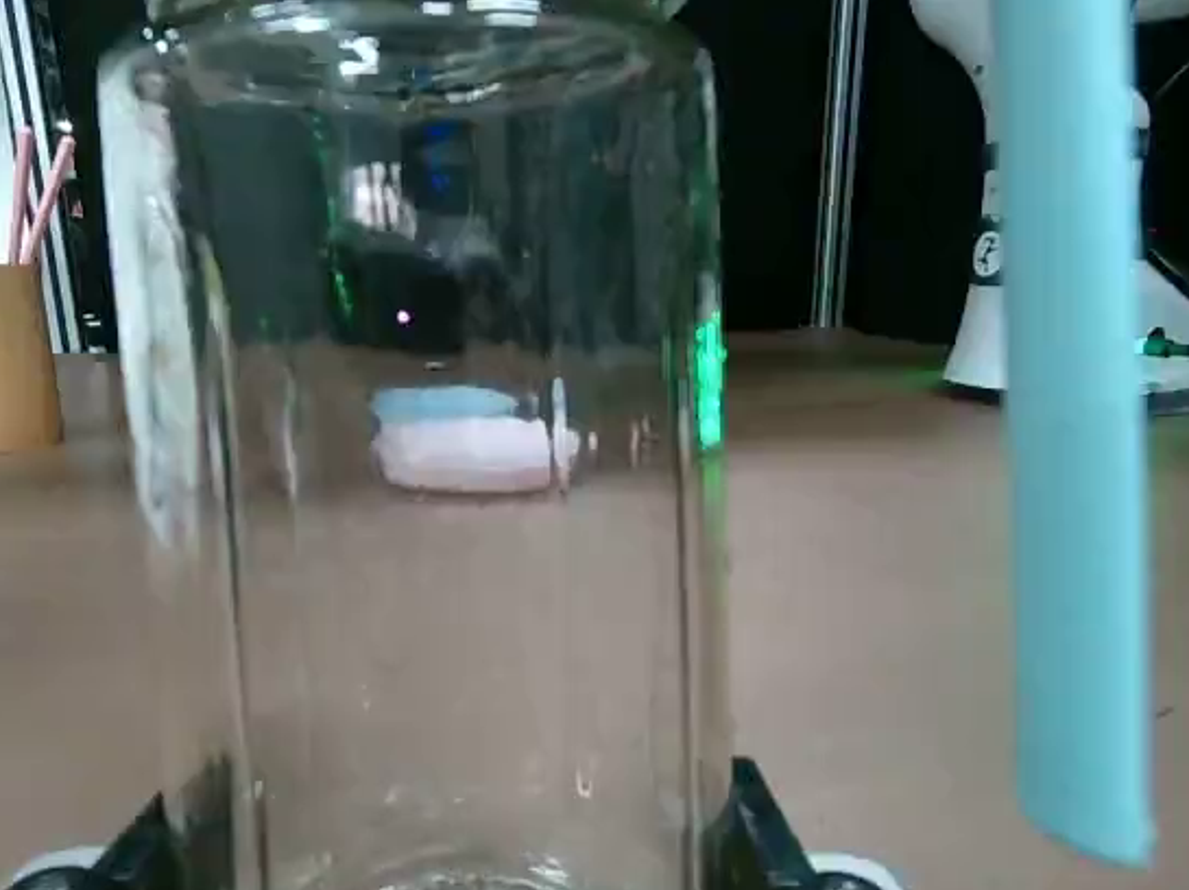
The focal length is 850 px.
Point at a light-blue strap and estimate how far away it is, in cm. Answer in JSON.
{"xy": [1059, 9], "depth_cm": 9.9}
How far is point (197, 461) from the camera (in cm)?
10.6
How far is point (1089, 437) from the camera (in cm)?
10.5
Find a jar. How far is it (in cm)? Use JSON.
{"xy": [415, 190], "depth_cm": 10.1}
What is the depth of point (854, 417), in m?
0.663
